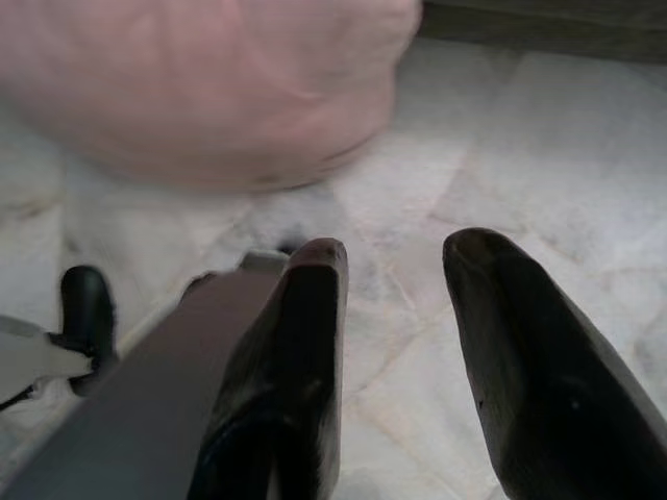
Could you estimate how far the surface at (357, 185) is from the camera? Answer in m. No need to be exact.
about 0.61 m

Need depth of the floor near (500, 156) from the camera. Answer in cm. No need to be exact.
about 63 cm

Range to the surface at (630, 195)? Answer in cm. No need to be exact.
about 65 cm

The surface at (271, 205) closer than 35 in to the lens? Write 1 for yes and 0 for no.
1

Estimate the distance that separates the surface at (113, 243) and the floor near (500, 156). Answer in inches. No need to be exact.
about 24 in

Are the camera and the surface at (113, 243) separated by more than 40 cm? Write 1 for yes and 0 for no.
1

